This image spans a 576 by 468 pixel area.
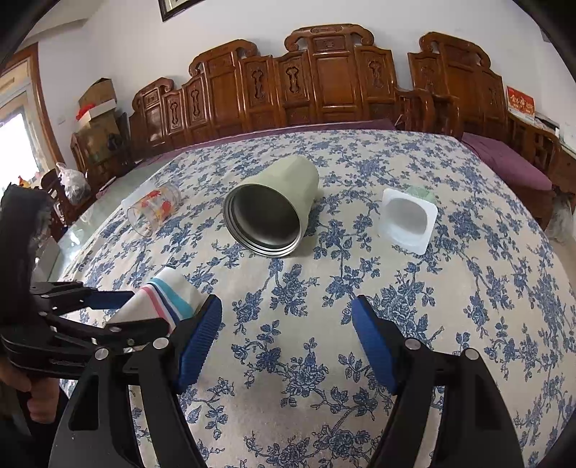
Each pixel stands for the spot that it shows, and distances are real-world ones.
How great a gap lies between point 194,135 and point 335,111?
0.984m

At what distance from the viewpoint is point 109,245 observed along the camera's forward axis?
1.178ft

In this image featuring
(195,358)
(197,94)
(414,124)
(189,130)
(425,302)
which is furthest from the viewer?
(189,130)

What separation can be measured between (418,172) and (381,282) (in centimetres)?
27.3

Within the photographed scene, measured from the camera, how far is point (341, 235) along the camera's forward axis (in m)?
0.260

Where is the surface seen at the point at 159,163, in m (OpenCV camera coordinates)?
(-0.525, -0.326, 0.765)

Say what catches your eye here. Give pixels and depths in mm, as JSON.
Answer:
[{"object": "cup", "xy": [162, 302], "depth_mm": 167}]

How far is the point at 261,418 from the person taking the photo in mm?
127

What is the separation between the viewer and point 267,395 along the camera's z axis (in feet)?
0.465

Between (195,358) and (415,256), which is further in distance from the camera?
(415,256)

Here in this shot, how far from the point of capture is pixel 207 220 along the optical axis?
13.44 inches

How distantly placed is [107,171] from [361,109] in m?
1.929

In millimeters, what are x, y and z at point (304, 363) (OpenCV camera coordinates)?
(14, 96, 159)

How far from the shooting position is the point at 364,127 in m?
0.959

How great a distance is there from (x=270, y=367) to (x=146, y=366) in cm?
12.4

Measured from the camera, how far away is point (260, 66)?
1.032 m

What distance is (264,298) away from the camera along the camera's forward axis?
0.699 feet

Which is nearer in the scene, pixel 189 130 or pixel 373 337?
pixel 373 337
